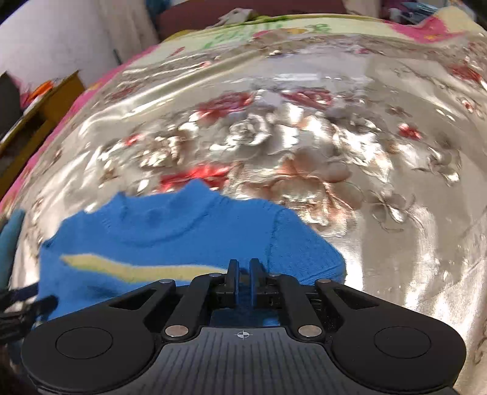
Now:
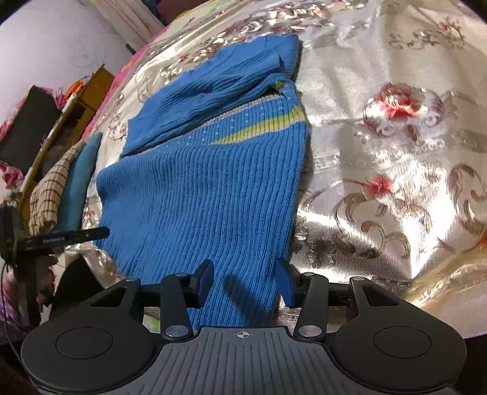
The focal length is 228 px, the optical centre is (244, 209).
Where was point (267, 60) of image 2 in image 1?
hidden
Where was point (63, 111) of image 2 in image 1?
[24, 114]
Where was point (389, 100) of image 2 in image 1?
out of view
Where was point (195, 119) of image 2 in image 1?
hidden
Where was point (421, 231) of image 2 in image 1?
out of view
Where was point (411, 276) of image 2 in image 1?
out of view
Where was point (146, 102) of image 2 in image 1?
[63, 224]
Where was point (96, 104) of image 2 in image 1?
[56, 118]
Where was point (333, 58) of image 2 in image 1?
hidden
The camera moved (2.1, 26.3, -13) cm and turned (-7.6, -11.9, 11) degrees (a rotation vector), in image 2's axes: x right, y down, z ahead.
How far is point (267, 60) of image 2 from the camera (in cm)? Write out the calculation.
Same point in image 1: hidden, so can't triangulate
Depth ≈ 25.8 cm
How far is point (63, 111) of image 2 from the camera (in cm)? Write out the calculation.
Same point in image 1: (24, 114)
Lens distortion: too large to triangulate
Depth ≈ 119.2 cm
